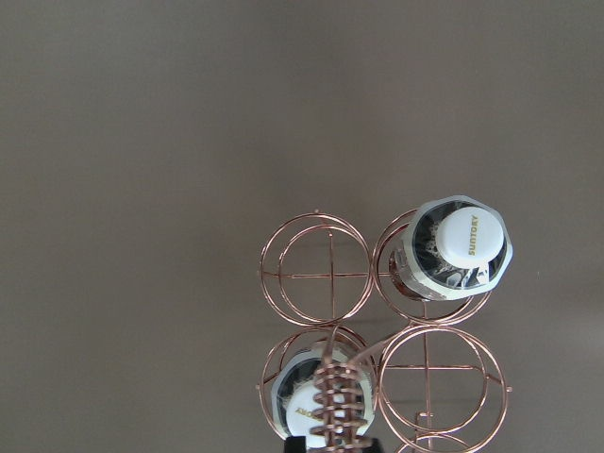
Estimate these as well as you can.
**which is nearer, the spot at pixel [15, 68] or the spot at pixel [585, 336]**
The spot at pixel [585, 336]

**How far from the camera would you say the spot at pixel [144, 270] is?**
53.1 cm

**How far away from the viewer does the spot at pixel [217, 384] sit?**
50.9 cm

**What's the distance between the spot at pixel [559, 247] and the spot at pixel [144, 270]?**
47.8 cm

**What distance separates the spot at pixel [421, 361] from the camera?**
49.0 cm

